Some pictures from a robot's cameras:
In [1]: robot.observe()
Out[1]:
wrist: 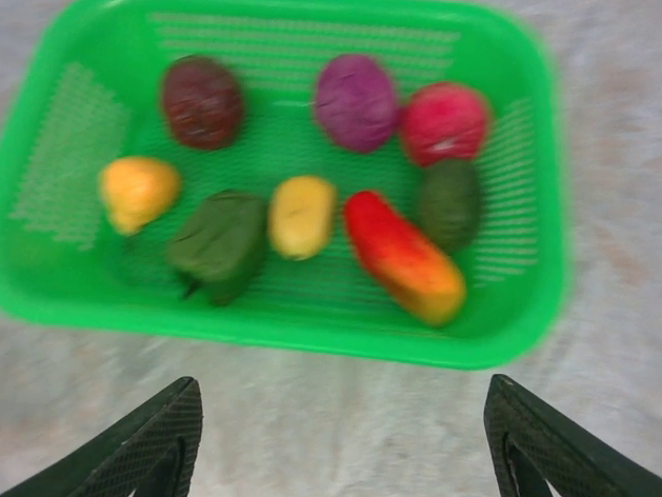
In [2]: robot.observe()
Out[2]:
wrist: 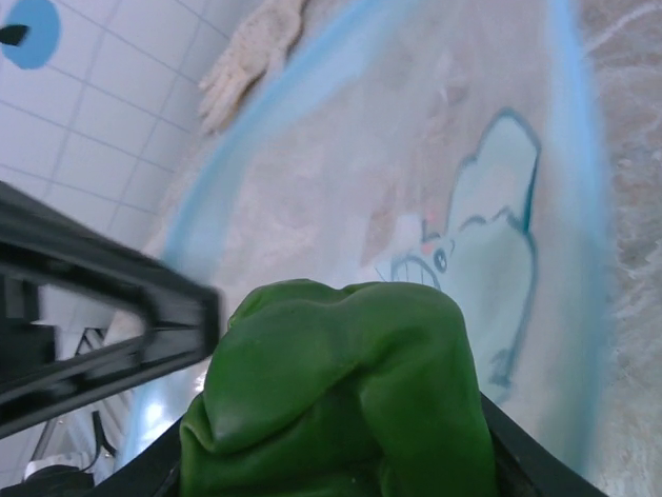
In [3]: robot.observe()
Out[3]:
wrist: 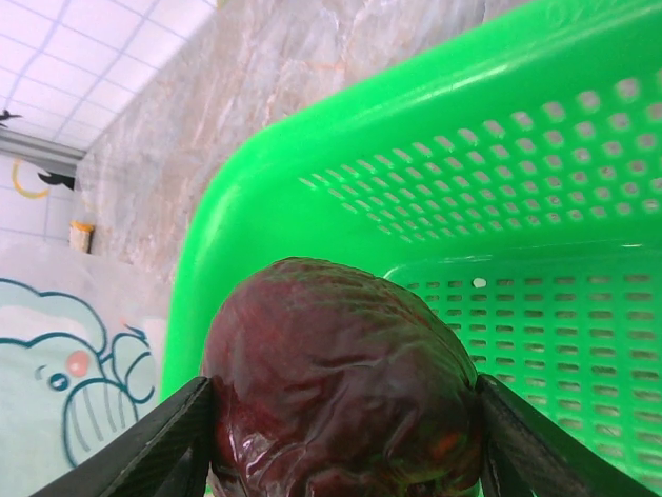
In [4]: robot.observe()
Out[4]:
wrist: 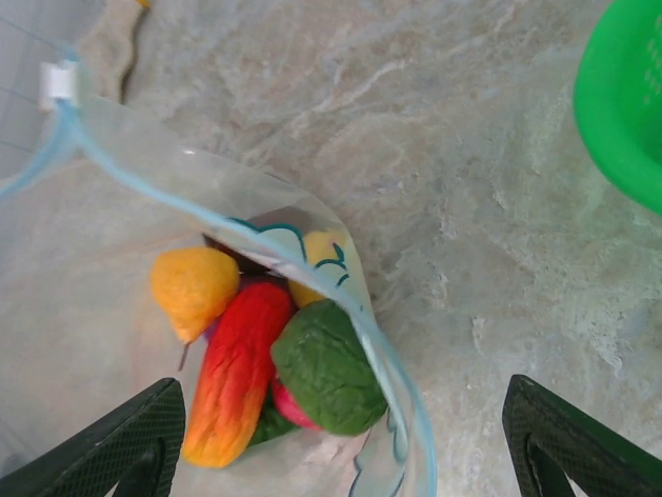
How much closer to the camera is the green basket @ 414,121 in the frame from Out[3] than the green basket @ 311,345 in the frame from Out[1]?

12.1 centimeters

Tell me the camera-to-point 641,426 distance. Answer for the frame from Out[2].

21.4 centimeters

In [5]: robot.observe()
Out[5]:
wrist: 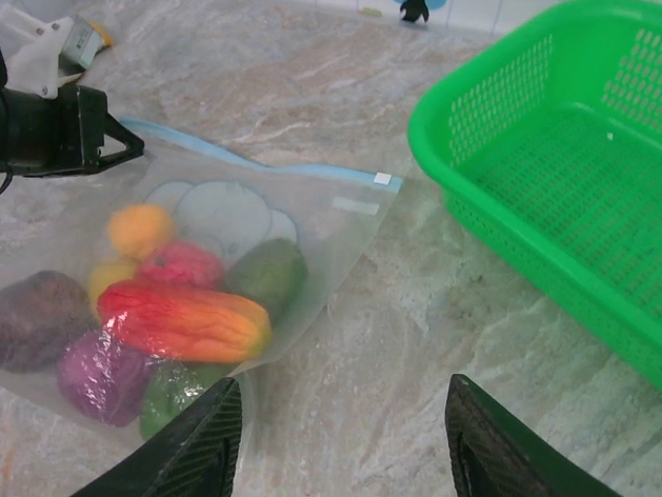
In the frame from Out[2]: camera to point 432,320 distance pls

6.9 centimeters

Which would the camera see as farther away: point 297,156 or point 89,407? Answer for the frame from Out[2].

point 89,407

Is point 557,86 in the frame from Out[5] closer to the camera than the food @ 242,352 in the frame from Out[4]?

nope

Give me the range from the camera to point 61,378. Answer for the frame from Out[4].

48.0 centimeters

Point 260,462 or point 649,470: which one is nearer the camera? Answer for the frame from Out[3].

point 260,462

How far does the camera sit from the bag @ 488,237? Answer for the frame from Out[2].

28.8 centimeters

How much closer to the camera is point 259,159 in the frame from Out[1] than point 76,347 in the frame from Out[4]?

10.1 centimeters

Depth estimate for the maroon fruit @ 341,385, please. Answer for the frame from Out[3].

7.6 centimeters

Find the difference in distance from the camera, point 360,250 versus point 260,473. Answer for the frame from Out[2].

28.6 centimeters

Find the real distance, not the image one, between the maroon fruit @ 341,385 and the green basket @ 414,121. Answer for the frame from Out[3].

7.3 centimeters

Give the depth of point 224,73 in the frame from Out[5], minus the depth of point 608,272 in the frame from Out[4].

27.6 centimeters

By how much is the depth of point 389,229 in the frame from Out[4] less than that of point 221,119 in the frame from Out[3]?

6.4 centimeters

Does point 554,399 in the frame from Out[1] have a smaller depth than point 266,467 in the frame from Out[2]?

nope

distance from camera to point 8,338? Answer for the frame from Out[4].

54.0 centimeters

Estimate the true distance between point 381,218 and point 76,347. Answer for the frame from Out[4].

39.3 centimeters

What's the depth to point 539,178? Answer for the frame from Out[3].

12.4 centimeters

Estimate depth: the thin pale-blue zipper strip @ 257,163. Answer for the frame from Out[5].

44.3 centimeters

